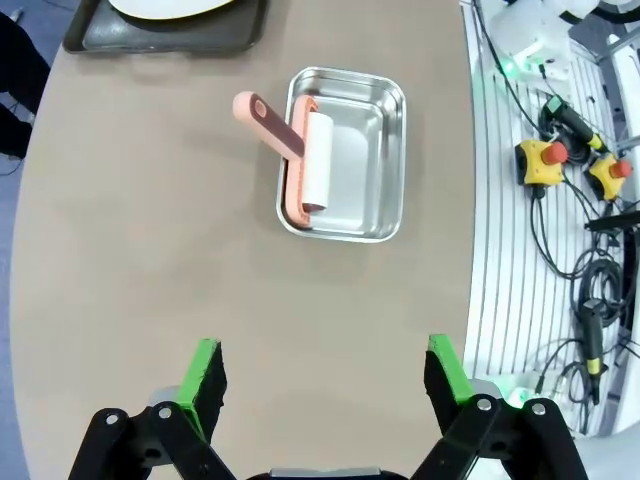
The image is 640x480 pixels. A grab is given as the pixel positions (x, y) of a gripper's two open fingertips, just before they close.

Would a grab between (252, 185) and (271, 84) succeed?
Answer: No

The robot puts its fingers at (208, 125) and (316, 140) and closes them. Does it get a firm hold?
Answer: Yes

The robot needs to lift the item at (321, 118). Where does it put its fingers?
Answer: [[278, 109], [339, 124]]

